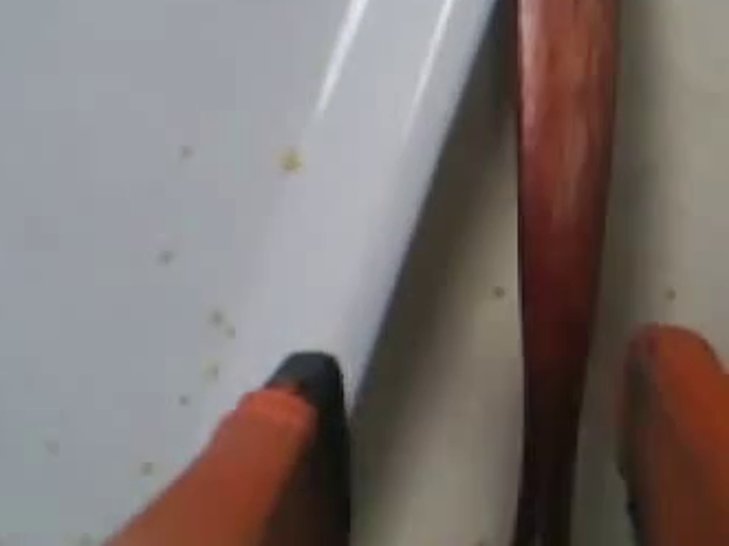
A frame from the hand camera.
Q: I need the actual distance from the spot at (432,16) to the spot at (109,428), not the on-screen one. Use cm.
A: 7
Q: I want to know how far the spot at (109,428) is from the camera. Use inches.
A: 6
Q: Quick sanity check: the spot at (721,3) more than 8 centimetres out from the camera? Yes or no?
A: yes
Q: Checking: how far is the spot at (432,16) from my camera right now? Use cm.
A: 14
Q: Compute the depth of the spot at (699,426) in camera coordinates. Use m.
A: 0.09
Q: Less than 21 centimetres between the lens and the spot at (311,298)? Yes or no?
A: yes
